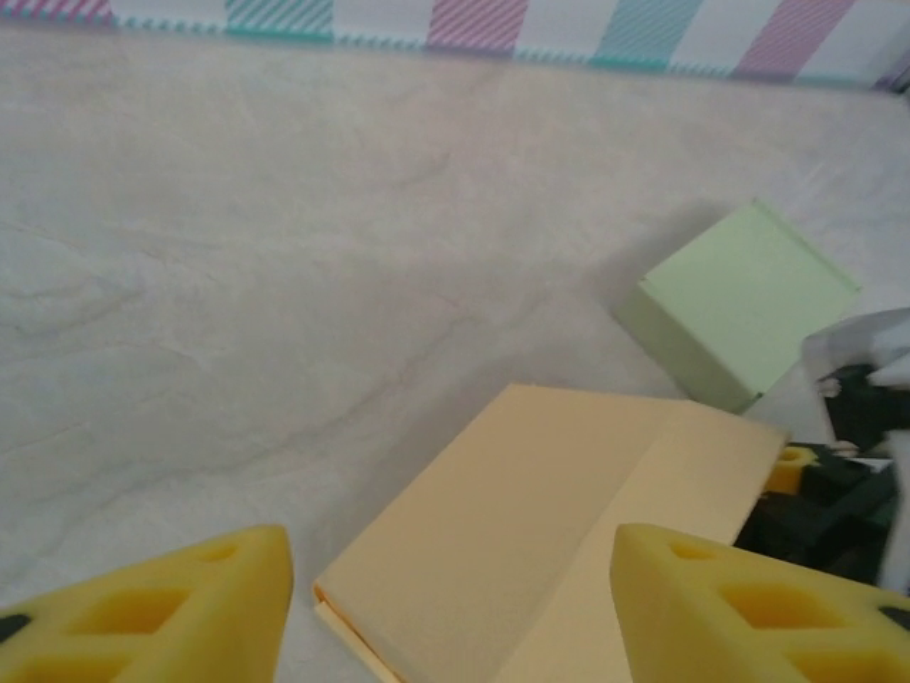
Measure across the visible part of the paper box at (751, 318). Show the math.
Physical size ≈ 10.1 cm
Endpoints: (682, 249), (794, 360)
Size in pixels = sqrt((794 - 682)^2 + (360 - 249)^2) = 158 px
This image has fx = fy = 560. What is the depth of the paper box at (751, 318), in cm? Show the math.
Distance from the camera = focal length * physical size / size in pixels = 560 * 10.1 / 158 = 35.8 cm
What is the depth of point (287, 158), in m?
0.402
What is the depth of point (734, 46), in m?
0.584
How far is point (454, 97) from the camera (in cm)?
47.3
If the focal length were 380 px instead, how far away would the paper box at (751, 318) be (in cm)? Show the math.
Distance from the camera = focal length * physical size / size in pixels = 380 * 10.1 / 158 = 24.3 cm
